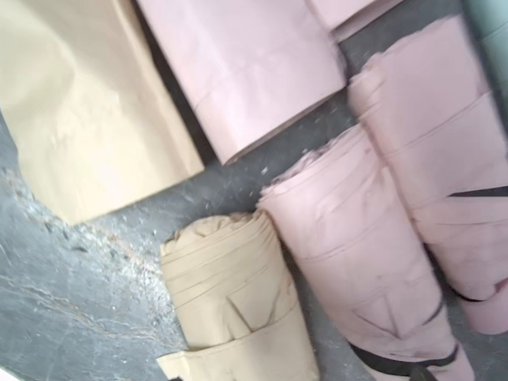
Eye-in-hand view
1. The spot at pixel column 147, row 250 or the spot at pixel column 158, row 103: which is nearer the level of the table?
The spot at pixel column 147, row 250.
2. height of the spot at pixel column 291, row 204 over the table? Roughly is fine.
4 cm.
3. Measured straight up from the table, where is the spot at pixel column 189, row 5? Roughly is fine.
4 cm.
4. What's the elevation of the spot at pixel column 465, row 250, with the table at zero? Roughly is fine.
3 cm.
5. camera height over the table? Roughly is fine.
18 cm.
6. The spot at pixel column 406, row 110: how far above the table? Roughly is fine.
4 cm.
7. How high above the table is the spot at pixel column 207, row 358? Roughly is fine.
5 cm.
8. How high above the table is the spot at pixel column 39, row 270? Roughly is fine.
0 cm.
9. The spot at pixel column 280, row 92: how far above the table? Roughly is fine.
4 cm.
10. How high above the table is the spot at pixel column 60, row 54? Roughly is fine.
4 cm.
